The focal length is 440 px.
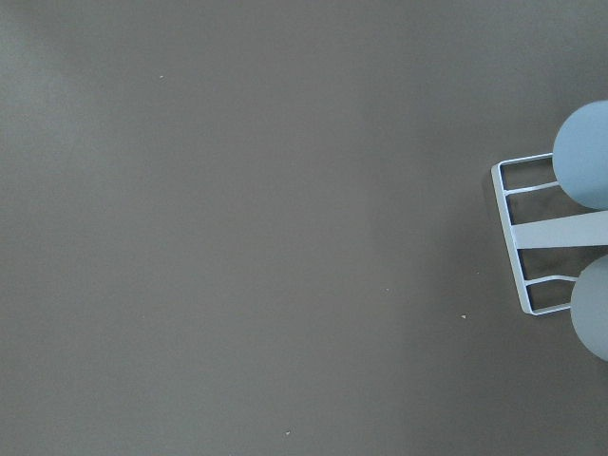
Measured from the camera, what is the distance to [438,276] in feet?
1.243

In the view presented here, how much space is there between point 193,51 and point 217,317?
0.234 meters

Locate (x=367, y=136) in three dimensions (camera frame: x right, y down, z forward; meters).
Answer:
(0.055, -0.083, 0.387)

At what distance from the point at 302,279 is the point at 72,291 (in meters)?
0.196

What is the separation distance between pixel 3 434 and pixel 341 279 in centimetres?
31.2

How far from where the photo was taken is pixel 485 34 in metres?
0.394

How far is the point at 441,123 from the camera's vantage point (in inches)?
15.28

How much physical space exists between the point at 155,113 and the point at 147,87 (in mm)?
24

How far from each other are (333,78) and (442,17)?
113mm

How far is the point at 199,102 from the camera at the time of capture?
1.272 feet

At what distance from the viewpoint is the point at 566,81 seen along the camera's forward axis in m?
0.392

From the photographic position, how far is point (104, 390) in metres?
0.370

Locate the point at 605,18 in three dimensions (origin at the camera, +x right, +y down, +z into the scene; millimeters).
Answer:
(272, -192, 396)

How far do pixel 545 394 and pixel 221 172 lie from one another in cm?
33.5

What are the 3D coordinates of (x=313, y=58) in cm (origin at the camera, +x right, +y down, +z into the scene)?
(0.8, -15.3, 39.1)

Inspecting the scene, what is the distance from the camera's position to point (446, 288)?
378 millimetres

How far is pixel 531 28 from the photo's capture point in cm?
39.5

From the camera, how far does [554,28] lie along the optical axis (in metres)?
0.395
